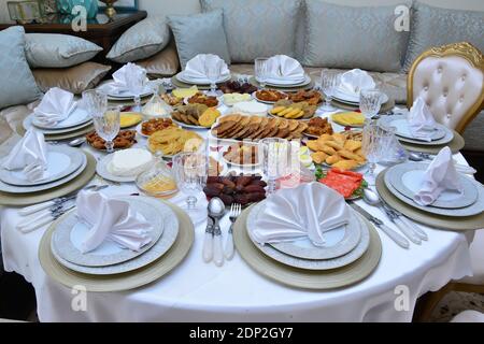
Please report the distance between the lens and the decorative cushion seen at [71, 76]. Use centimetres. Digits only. 307
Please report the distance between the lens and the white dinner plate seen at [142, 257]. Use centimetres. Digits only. 130
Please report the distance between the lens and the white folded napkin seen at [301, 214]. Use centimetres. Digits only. 136
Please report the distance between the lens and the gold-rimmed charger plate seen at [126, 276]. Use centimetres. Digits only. 126
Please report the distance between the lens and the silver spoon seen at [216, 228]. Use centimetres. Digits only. 139
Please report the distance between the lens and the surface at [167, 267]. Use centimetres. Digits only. 128
